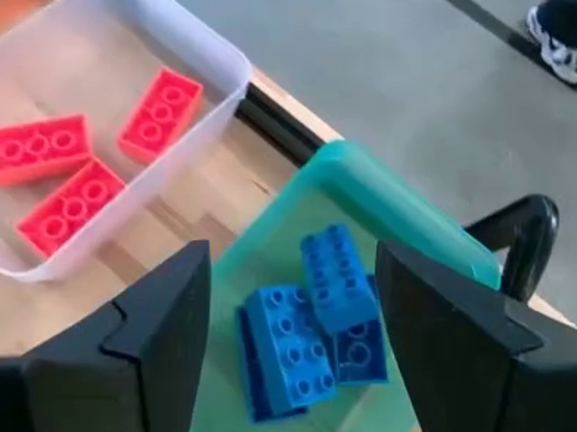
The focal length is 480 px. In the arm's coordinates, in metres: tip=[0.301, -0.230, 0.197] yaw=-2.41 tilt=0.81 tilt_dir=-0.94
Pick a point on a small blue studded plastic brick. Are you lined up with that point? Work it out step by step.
Small blue studded plastic brick: at (256, 394)
Where the gripper would land if lowered vertically: (235, 348)
Error right in the image: about 0.011 m
Error up in the image: about -0.026 m
Image right, in the arm's axes = (cos(yaw), sin(yaw)) = (cos(-2.41), sin(-2.41)) = (-0.744, -0.668)
Image up, in the arm's axes = (-sin(yaw), cos(yaw)) = (0.668, -0.744)
Move = error right * image right + error up * image up = 0.011 * (-0.744, -0.668) + (-0.026) * (0.668, -0.744) = (-0.026, 0.012) m
Target = tip + move = (0.301, -0.230) + (-0.026, 0.012) = (0.275, -0.218) m
Length of the move = sqrt((-0.026)^2 + 0.012^2) = 0.029 m
Lined up (within 0.02 m)? 0.029 >= 0.02, so no
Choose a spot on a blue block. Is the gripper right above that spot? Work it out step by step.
Blue block: at (341, 294)
Where the gripper would land if lowered vertically: (235, 348)
Error right in the image: about 0.055 m
Error up in the image: about 0.025 m
Image right, in the arm's axes = (cos(yaw), sin(yaw)) = (cos(-2.41), sin(-2.41)) = (-0.744, -0.668)
Image up, in the arm's axes = (-sin(yaw), cos(yaw)) = (0.668, -0.744)
Move = error right * image right + error up * image up = 0.055 * (-0.744, -0.668) + 0.025 * (0.668, -0.744) = (-0.024, -0.055) m
Target = tip + move = (0.301, -0.230) + (-0.024, -0.055) = (0.277, -0.285) m
Length of the move = sqrt((-0.024)^2 + (-0.055)^2) = 0.060 m
Lined up (within 0.02 m)? 0.060 >= 0.02, so no
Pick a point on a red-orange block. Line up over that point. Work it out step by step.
Red-orange block: at (70, 207)
Where the gripper would land if lowered vertically: (235, 348)
Error right in the image: about -0.106 m
Error up in the image: about 0.079 m
Image right, in the arm's axes = (cos(yaw), sin(yaw)) = (cos(-2.41), sin(-2.41)) = (-0.744, -0.668)
Image up, in the arm's axes = (-sin(yaw), cos(yaw)) = (0.668, -0.744)
Move = error right * image right + error up * image up = -0.106 * (-0.744, -0.668) + 0.079 * (0.668, -0.744) = (0.132, 0.012) m
Target = tip + move = (0.301, -0.230) + (0.132, 0.012) = (0.433, -0.218) m
Length of the move = sqrt(0.132^2 + 0.012^2) = 0.133 m
Lined up already (within 0.02 m)? 0.133 >= 0.02, so no
